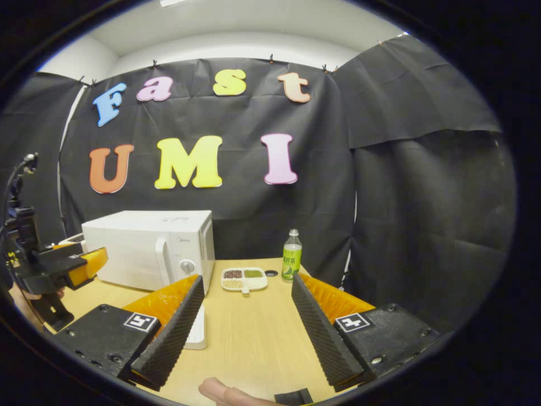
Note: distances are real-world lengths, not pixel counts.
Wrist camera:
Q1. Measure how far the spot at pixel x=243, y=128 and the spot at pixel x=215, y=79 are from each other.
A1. roughly 43.4 cm

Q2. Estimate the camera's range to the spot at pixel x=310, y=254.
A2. roughly 93.8 cm

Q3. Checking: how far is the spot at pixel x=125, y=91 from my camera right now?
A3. roughly 56.3 cm

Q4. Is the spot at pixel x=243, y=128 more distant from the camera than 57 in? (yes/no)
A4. no

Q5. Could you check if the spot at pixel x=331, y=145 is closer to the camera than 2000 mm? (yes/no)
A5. yes

